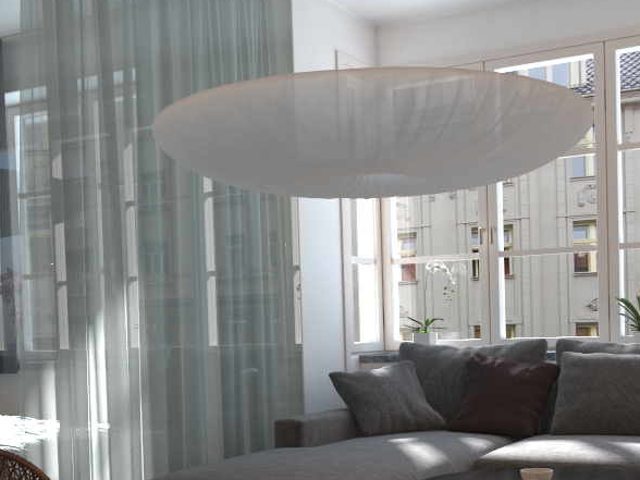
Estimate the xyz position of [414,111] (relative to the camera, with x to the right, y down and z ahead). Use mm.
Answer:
(258, -347, 2690)

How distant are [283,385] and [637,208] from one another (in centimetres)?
5790

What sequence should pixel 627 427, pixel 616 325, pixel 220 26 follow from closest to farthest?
1. pixel 627 427
2. pixel 220 26
3. pixel 616 325

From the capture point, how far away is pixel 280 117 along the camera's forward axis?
2743 mm

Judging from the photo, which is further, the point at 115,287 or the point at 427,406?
the point at 427,406

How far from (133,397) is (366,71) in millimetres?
1887

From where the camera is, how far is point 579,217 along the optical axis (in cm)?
6142

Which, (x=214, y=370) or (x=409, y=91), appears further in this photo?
(x=214, y=370)

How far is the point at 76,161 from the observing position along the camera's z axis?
3.76 m

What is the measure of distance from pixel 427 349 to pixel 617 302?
1077 mm

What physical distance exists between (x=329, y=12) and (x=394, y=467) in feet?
9.59

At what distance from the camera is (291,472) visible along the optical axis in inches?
137

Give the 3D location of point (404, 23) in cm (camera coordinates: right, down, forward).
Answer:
(51, -128, 595)

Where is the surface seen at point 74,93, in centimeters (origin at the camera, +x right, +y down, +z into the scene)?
(-92, -54, 379)

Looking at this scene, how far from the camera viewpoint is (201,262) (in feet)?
14.3

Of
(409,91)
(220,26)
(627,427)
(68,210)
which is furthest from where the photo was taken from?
(220,26)

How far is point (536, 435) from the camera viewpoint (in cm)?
450

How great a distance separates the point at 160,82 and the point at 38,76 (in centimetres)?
69

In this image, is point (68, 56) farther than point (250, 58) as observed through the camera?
No

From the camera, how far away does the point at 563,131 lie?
300 centimetres

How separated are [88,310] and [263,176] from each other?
1016mm

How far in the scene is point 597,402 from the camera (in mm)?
4315

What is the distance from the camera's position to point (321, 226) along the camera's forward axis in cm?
532
